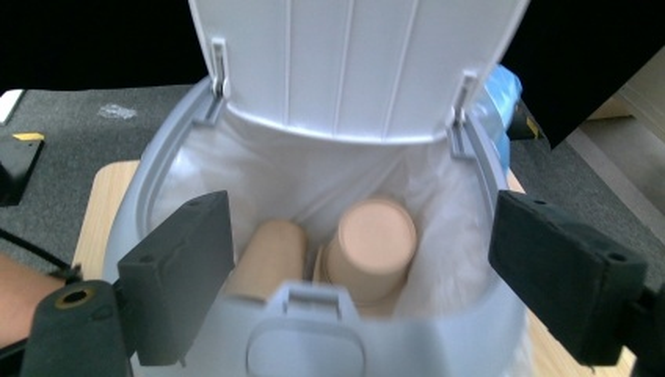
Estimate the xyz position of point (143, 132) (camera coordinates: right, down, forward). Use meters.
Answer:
(-0.776, -0.227, 1.397)

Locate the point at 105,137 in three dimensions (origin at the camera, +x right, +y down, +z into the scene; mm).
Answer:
(-911, -204, 1365)

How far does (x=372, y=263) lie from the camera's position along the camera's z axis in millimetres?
234

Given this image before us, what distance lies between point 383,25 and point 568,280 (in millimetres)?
155

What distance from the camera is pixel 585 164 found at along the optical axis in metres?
1.510

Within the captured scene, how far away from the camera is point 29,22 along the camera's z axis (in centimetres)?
111.2

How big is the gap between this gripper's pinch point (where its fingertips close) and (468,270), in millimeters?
101

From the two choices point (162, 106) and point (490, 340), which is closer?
point (490, 340)

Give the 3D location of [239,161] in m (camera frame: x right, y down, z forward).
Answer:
(-0.066, -0.019, 0.244)

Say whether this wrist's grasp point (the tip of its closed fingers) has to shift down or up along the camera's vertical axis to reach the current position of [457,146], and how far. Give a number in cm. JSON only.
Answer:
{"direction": "up", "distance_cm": 3.1}

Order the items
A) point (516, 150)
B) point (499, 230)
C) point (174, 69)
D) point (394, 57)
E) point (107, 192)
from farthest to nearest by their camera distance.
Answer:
1. point (516, 150)
2. point (174, 69)
3. point (107, 192)
4. point (394, 57)
5. point (499, 230)

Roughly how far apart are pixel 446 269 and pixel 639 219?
5.317 feet

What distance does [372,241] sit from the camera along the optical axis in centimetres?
24.4

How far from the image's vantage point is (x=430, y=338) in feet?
0.407

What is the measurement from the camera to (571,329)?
67 mm

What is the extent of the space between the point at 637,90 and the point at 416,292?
1.686 m

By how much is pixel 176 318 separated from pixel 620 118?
227.6 centimetres

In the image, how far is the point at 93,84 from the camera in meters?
1.329

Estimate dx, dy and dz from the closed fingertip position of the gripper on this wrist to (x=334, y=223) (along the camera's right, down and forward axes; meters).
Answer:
(-0.006, 0.026, 0.198)

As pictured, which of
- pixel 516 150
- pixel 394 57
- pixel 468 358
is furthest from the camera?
pixel 516 150

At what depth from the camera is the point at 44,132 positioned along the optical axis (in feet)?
4.436

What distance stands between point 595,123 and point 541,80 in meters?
0.618

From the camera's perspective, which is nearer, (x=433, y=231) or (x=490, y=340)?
(x=490, y=340)

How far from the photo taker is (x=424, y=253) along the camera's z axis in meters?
0.233

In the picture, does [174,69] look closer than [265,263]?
No

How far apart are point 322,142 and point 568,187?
153.6 cm

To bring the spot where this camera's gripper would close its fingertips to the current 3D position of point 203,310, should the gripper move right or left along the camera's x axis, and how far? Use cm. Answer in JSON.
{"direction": "left", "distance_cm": 3.7}
